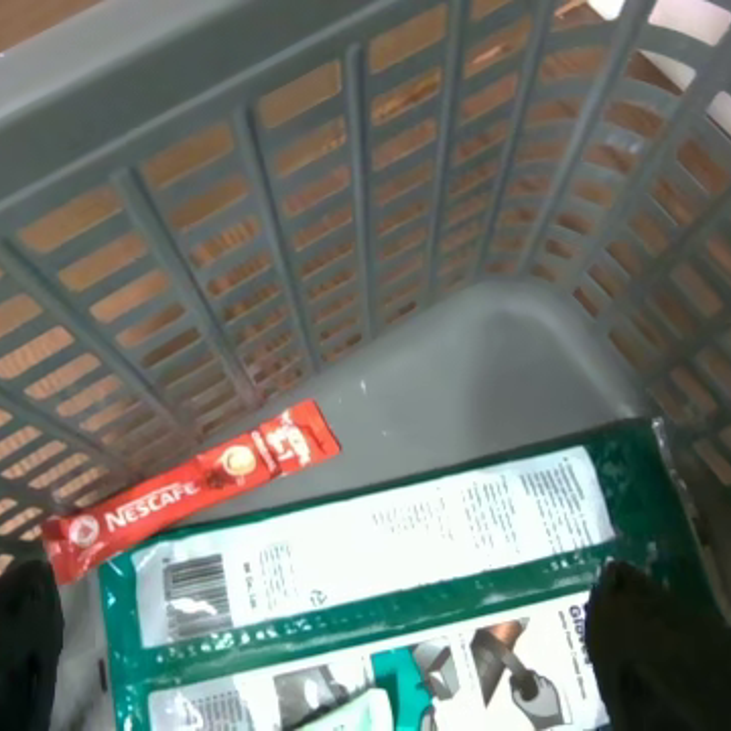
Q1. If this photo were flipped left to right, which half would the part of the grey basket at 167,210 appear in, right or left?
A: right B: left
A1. A

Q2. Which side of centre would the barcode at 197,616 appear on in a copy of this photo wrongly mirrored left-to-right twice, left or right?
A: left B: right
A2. A

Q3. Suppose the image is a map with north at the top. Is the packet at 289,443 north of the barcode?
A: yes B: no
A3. A

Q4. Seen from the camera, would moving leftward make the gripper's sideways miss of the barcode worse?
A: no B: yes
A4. A

